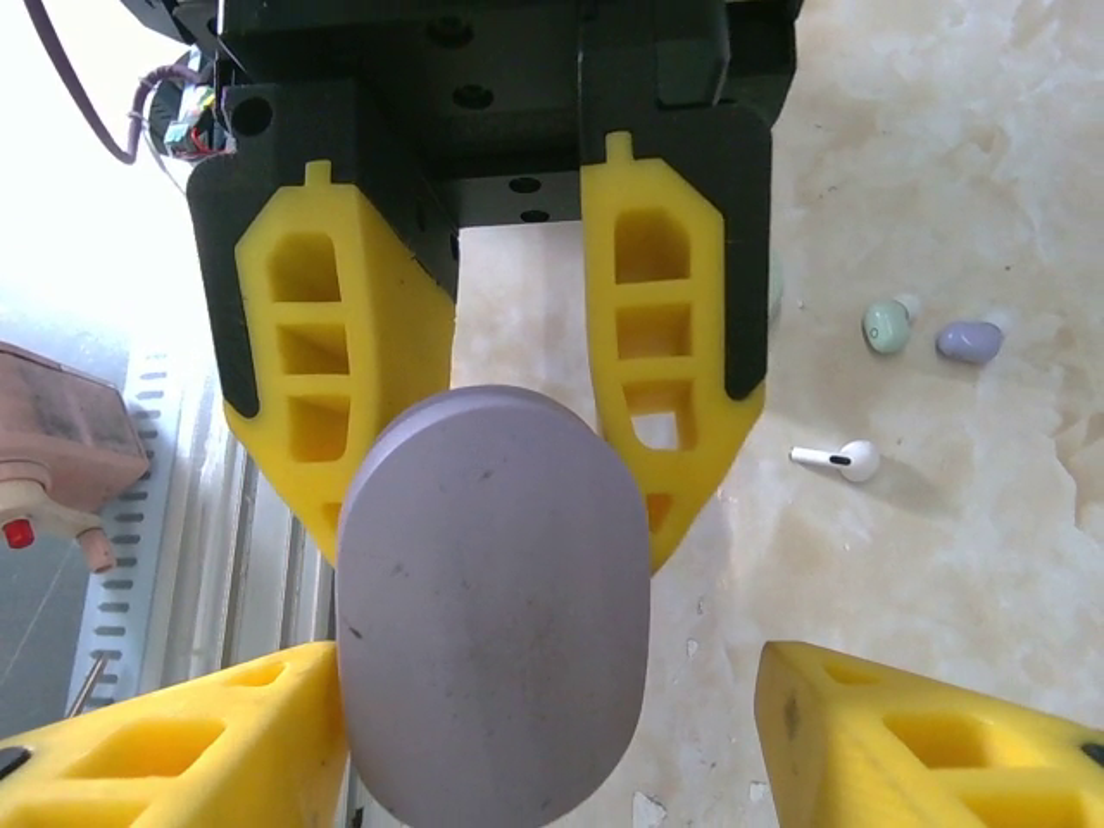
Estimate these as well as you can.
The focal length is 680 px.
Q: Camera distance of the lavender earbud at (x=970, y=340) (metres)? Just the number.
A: 0.264
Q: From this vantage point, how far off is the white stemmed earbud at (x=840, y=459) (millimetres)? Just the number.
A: 263
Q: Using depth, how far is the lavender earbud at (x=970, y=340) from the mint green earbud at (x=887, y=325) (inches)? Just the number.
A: 1.2
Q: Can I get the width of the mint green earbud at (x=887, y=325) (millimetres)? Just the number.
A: 18
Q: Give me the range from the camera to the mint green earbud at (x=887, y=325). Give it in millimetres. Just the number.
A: 273
